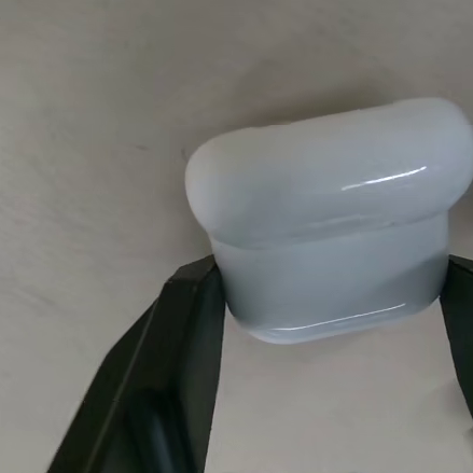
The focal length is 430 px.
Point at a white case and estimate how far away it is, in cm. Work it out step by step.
Pixel: (329, 246)
Endpoints: (212, 246), (455, 203)
Size in the image = sqrt((455 - 212)**2 + (246 - 203)**2) = 247 px
True size ~ 4.6 cm
Depth = focal length * true size / size in the image = 430 * 4.6 / 247 = 8.0 cm
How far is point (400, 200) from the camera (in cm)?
7.3
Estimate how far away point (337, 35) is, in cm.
8.0
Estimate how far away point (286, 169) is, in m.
0.07
